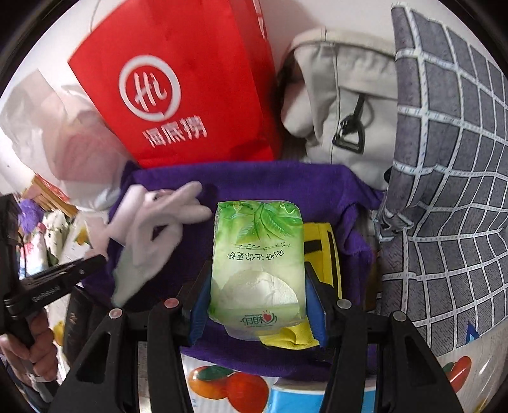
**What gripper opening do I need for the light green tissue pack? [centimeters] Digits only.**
5.0

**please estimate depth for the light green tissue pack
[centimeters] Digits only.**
10.1

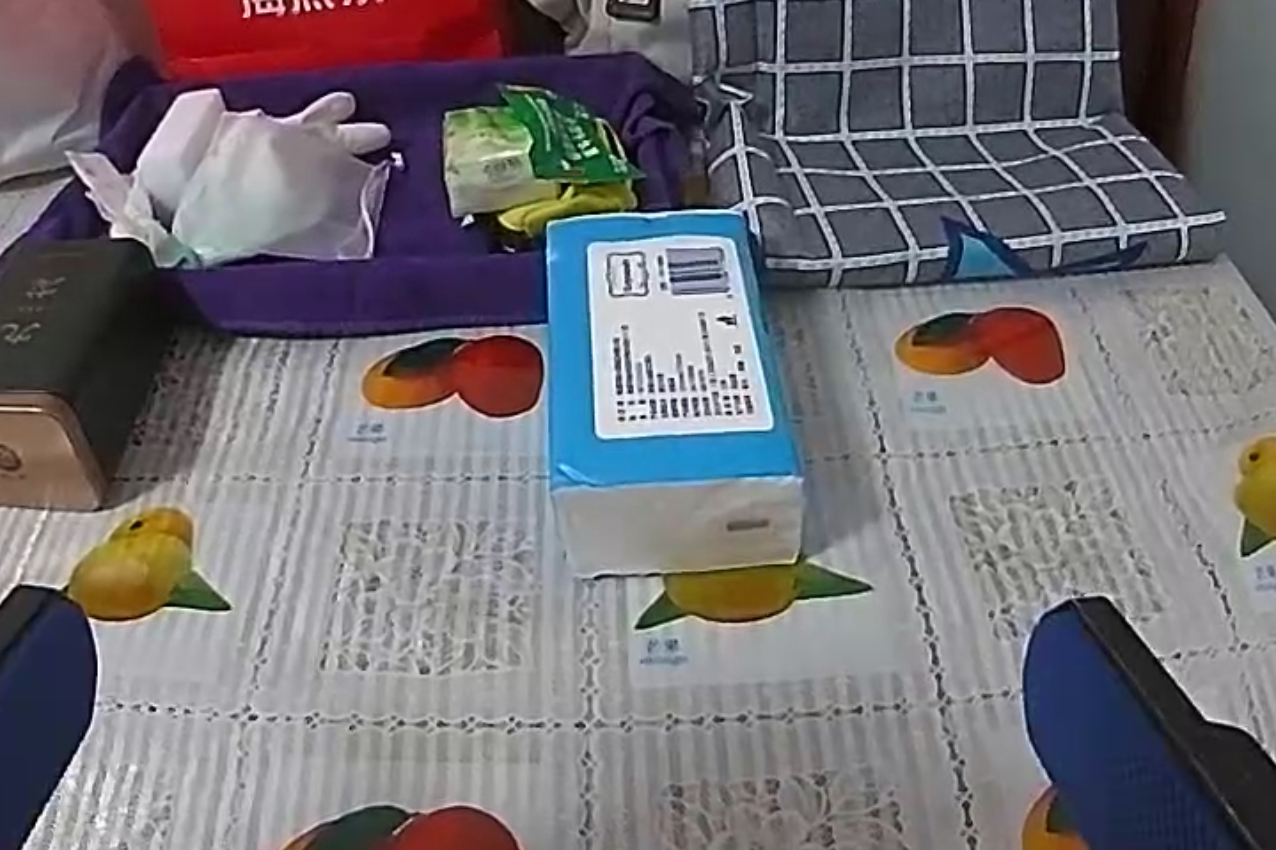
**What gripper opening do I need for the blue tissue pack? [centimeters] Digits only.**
8.6

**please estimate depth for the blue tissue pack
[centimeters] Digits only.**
38.1

